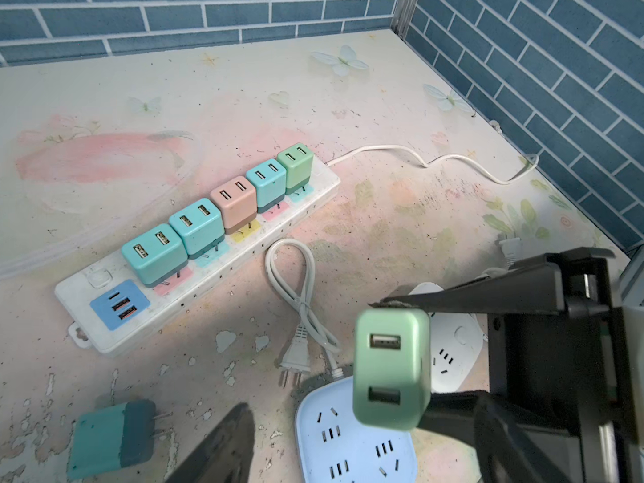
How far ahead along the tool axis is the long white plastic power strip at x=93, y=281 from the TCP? 17.0 cm
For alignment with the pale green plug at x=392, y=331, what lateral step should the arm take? right: 1.3 cm
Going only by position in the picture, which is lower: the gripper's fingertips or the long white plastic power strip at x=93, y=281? the gripper's fingertips
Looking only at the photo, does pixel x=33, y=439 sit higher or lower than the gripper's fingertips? lower
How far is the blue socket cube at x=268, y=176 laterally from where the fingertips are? left: 9.9 cm
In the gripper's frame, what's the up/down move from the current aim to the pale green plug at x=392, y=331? up: 0.6 cm
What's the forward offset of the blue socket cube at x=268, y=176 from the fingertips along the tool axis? 26.2 cm
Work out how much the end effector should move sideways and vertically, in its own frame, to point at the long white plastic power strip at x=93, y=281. left: 24.2 cm, then down: 6.5 cm
